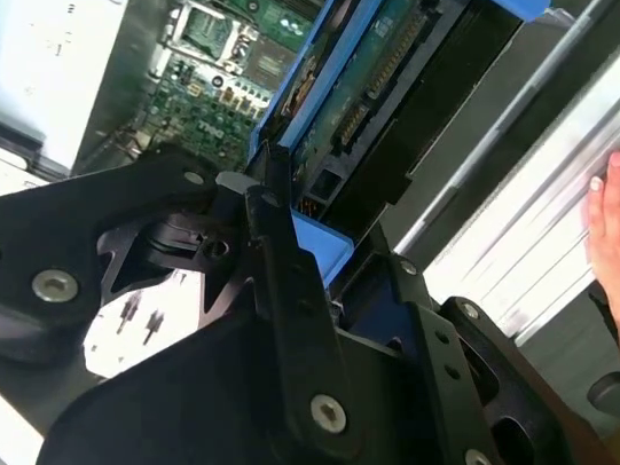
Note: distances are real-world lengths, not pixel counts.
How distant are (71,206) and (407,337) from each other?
0.071 meters

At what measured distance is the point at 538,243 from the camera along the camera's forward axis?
535 millimetres

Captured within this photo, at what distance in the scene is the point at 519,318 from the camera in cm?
59.3

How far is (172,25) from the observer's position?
37.0cm

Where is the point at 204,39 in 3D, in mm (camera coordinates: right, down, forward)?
(-95, -174, 399)

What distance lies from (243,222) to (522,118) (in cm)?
23.3

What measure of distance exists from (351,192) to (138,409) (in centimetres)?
8.4

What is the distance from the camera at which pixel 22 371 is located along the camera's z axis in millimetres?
62

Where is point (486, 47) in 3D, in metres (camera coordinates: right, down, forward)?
(0.042, -0.044, 0.108)

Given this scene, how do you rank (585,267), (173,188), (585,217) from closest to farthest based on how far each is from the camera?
(173,188)
(585,217)
(585,267)

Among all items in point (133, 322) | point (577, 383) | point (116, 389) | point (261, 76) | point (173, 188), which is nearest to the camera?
point (116, 389)

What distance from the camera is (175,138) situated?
448 mm

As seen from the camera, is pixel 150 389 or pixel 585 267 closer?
pixel 150 389

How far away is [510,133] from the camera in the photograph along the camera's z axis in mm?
285

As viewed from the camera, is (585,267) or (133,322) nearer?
(585,267)

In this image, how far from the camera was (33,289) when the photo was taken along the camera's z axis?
0.062 m

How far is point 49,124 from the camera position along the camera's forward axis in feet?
0.975

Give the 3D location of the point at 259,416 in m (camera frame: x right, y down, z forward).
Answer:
(-0.007, 0.027, 0.066)

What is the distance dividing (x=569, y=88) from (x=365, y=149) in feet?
0.693

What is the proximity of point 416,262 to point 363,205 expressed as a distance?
215mm

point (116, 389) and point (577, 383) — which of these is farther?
point (577, 383)

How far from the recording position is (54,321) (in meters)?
0.060

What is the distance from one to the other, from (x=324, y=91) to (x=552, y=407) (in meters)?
0.101
